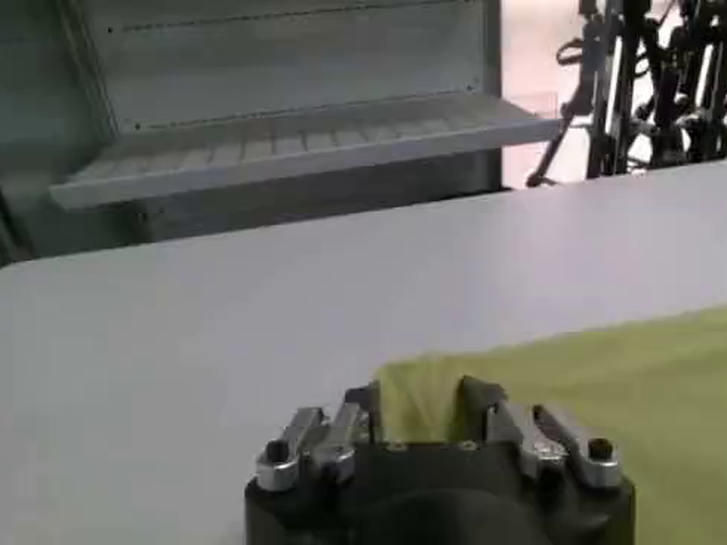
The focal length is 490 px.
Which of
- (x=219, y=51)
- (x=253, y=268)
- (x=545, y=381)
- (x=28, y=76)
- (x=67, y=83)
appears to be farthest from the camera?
(x=219, y=51)

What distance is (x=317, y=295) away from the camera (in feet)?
1.04

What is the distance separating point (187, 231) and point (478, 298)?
108.3 cm

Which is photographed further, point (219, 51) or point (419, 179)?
point (419, 179)

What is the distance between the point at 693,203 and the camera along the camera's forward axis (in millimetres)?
383

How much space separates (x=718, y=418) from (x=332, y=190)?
112.1cm

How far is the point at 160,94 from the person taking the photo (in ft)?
3.69

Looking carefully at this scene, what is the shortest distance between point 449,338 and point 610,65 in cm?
73.9

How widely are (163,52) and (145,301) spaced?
0.95 meters

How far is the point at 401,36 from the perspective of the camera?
1145 millimetres

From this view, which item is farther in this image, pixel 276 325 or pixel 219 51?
pixel 219 51

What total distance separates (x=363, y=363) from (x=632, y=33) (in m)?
1.10

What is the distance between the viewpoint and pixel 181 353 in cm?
27.8

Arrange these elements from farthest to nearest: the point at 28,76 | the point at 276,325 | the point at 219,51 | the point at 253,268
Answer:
the point at 219,51 → the point at 28,76 → the point at 253,268 → the point at 276,325

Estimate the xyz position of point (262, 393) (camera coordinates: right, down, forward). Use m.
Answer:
(-0.049, 0.059, 0.240)

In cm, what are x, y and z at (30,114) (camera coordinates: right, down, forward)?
(-54.9, -26.0, 84.1)

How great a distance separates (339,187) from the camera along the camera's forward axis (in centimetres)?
125.7

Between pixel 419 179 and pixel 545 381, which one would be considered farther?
pixel 419 179

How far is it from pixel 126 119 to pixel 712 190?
1.14 metres

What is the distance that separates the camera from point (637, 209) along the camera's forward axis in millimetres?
383

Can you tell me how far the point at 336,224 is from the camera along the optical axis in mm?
417

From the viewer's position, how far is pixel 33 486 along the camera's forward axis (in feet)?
0.68

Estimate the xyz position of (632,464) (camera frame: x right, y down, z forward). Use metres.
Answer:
(0.103, 0.073, 0.179)
